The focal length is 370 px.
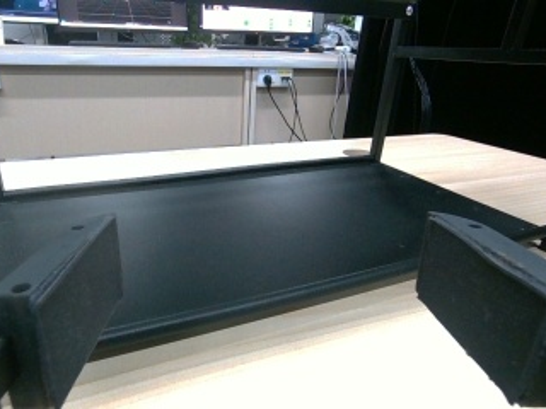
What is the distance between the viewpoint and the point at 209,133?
1.46 meters

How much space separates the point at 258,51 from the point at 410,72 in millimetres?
643

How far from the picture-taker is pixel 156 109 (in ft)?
4.41

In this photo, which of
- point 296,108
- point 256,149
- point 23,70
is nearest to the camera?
point 256,149

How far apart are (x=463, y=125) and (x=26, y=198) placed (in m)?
1.26

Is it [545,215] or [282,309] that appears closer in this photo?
[282,309]

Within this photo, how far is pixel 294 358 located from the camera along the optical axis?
143 millimetres

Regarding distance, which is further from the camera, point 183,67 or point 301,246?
point 183,67

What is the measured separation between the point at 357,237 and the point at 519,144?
107.9cm

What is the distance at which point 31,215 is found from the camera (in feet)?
0.71

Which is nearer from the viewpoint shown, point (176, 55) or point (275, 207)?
point (275, 207)

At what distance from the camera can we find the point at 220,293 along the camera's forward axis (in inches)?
6.35

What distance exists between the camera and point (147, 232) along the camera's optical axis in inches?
8.22

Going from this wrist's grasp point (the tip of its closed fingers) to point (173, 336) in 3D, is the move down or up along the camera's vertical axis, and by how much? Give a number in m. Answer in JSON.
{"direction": "down", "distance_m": 0.044}

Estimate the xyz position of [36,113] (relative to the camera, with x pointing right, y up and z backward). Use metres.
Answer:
(-0.804, 0.311, -1.188)

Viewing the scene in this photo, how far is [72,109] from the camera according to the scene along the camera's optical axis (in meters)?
1.23

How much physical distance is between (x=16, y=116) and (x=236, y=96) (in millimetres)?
782

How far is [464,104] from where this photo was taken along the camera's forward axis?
1199 mm

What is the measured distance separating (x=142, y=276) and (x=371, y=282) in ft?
0.35

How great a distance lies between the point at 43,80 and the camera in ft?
3.81

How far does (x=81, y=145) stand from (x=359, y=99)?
40.53 inches

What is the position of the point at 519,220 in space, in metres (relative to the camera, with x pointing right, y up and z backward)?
(0.159, -0.011, -0.254)

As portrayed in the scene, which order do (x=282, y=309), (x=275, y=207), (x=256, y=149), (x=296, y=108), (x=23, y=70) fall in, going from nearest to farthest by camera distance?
(x=282, y=309), (x=275, y=207), (x=256, y=149), (x=23, y=70), (x=296, y=108)

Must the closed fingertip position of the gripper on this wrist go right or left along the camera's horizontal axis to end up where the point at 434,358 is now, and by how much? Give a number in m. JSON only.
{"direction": "right", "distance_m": 0.063}

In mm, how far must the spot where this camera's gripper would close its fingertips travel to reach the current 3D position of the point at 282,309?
60

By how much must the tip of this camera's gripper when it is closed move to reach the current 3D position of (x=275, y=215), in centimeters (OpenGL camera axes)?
(0.2, 0.0, -12.9)

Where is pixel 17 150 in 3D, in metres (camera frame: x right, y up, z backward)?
(-0.886, 0.187, -1.206)
